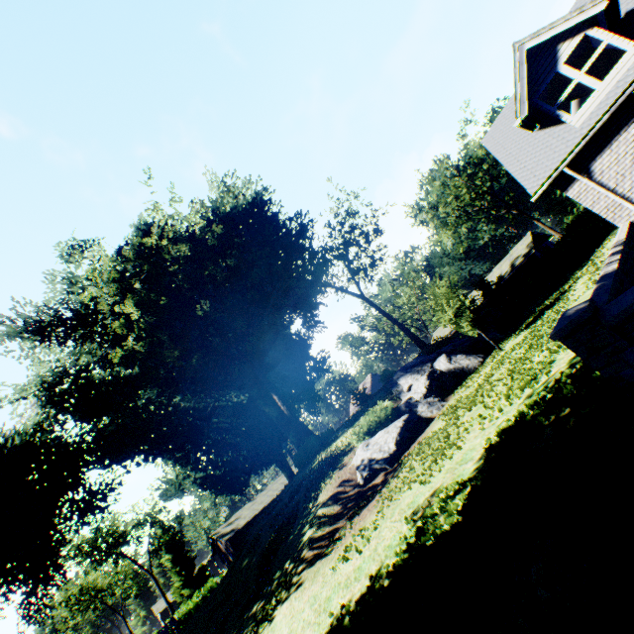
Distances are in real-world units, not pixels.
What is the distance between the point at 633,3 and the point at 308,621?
61.4 feet

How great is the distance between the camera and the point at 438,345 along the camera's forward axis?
23.7 meters

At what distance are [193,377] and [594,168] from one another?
86.5 feet

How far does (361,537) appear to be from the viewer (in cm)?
728

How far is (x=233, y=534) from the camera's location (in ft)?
138

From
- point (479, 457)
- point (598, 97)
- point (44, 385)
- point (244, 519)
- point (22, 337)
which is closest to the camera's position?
point (479, 457)

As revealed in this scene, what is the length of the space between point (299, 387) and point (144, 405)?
29801mm

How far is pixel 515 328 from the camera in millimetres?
20172

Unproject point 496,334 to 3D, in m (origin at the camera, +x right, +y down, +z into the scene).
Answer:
(12.63, 1.22, 22.27)

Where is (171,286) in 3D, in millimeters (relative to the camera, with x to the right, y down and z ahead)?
(-13205, -2749, 28844)

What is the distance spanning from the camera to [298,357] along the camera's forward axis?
42.2 metres

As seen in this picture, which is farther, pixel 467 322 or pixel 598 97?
pixel 467 322

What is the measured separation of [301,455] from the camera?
24000 millimetres

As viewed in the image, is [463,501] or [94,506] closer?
[463,501]

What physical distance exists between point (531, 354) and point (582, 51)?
10934 mm

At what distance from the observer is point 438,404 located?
1597 centimetres

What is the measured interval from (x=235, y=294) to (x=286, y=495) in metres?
17.7

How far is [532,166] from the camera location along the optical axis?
11617 mm

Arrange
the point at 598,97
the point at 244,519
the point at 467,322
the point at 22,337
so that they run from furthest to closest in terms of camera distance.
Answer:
the point at 244,519
the point at 22,337
the point at 467,322
the point at 598,97

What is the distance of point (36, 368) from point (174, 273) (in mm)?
12823

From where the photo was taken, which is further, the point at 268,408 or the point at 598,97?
the point at 268,408

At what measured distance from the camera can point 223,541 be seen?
44.4 meters

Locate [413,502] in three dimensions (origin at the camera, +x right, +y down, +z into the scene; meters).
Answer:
(2.00, 3.84, 6.56)
